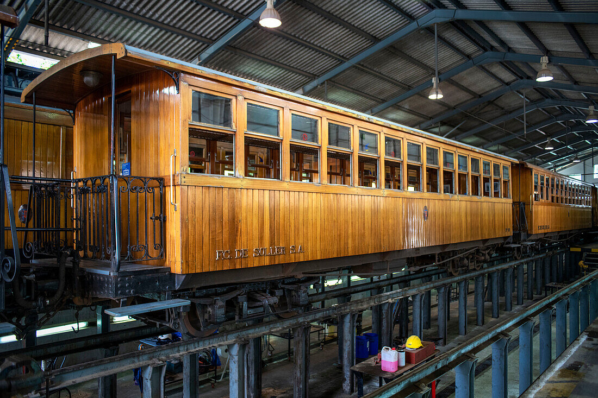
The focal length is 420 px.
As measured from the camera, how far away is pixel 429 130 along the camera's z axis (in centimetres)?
2439

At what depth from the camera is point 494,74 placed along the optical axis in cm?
1744

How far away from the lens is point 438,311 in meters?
9.49

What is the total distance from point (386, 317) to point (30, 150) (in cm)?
690

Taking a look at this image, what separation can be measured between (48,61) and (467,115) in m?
19.5

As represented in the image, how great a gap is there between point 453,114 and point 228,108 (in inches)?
751

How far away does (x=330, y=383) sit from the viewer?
859cm

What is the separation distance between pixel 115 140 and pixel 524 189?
12.7 m

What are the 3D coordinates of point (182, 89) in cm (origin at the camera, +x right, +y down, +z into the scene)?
(-121, -114, 439)

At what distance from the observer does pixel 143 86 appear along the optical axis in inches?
188

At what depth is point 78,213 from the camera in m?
5.29

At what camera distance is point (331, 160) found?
8.59m

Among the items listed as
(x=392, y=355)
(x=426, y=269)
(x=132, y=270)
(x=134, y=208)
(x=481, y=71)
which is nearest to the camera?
(x=132, y=270)

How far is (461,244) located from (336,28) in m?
6.76

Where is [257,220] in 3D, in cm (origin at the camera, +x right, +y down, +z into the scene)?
(-50, 25, 505)

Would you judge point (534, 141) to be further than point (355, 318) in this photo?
Yes

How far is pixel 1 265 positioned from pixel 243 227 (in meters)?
2.32

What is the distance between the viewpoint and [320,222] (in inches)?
231

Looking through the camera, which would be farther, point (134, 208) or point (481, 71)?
point (481, 71)

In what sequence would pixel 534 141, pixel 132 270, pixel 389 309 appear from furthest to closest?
pixel 534 141
pixel 389 309
pixel 132 270

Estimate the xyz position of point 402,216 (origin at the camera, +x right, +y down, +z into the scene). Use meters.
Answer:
(1.84, 0.31, 7.55)

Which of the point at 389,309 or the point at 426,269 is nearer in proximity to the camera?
the point at 389,309

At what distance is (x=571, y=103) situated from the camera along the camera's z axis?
786 inches
